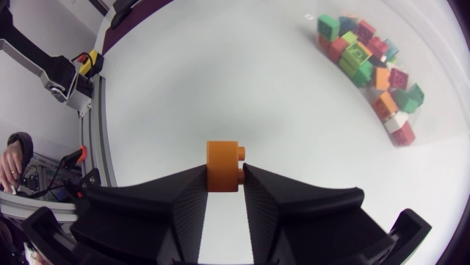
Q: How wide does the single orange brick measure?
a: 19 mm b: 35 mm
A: a
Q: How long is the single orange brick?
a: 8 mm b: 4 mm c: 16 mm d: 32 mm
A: d
